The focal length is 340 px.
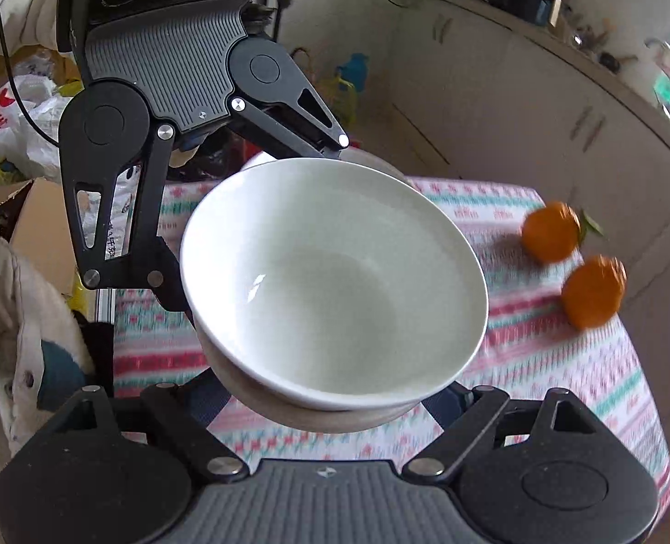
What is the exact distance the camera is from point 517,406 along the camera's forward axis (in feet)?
0.27

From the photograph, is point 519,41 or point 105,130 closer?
point 105,130

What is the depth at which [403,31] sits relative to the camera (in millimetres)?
1464

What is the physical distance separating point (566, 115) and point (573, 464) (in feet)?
3.84

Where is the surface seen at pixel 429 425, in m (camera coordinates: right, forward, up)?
(0.077, 0.247, -0.122)

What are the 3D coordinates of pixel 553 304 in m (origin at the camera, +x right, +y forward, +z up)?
(0.272, 0.362, -0.038)

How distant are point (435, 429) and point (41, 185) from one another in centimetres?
91.6

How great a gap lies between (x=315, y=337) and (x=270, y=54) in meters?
0.15

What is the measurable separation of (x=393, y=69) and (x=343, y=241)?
1.88m

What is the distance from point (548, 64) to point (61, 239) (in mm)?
1480

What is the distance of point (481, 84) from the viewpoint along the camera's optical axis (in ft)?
3.68

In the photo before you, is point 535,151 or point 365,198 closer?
point 365,198

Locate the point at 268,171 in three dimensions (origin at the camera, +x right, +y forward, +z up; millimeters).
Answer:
(-26, 128, 40)

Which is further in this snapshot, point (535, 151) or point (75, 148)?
point (535, 151)

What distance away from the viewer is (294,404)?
8.3 cm

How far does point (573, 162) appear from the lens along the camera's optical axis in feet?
2.77

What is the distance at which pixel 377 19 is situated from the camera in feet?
4.71

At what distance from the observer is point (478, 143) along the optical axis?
48.27 inches

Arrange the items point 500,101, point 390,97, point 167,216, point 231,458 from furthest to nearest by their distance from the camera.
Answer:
point 390,97
point 500,101
point 167,216
point 231,458

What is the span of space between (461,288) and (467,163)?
138.2cm

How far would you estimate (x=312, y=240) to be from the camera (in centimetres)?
14.6

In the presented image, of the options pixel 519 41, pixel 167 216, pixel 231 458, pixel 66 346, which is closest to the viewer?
pixel 231 458

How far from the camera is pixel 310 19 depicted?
1.37 meters
